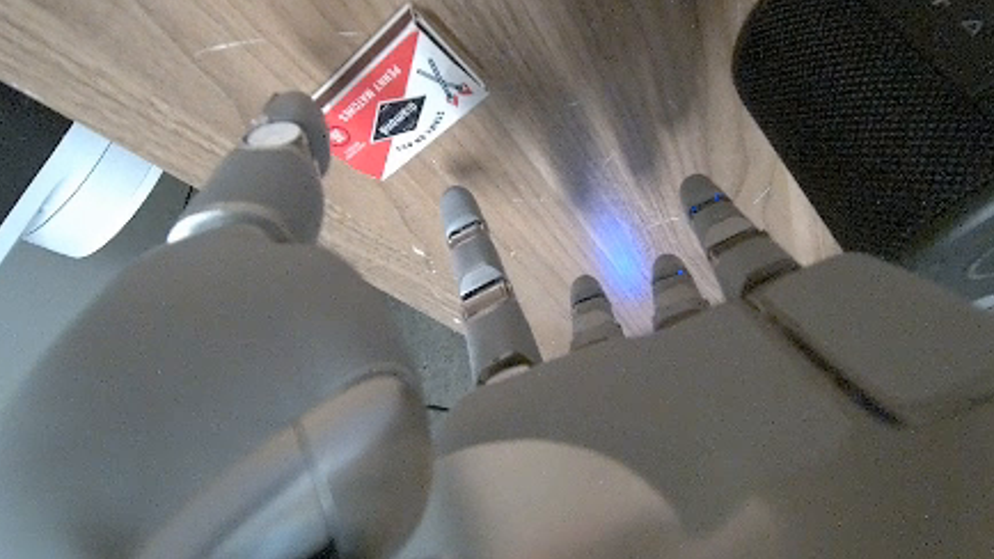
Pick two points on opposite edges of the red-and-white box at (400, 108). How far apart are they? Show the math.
Actual span: about 3.5 cm
Edges: (354, 55), (429, 141)
Apparent span = sqrt((429 - 354)^2 + (141 - 55)^2) = 114 px
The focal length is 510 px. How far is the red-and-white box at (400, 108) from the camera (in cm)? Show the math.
Distance = focal length * actual span / apparent span = 510 * 3.5 / 114 = 15.7 cm
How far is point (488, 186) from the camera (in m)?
0.226
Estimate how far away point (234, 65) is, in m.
0.157
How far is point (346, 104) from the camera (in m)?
0.161
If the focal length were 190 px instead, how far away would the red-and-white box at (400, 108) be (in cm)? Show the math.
Distance = focal length * actual span / apparent span = 190 * 3.5 / 114 = 5.8 cm
